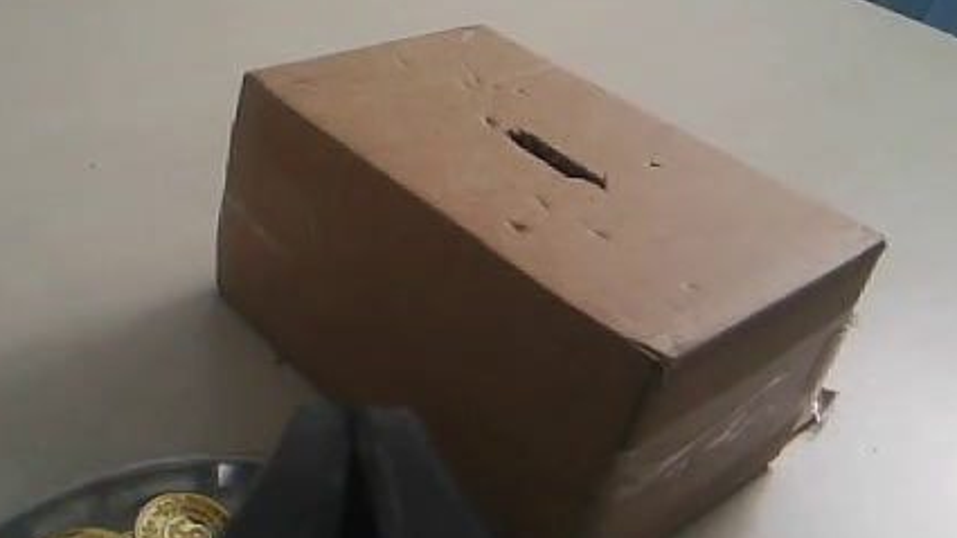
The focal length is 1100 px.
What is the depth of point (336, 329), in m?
0.402
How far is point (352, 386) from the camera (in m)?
0.404
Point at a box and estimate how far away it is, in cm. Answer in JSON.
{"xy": [467, 237], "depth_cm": 33.8}
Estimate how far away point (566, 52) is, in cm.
75.0
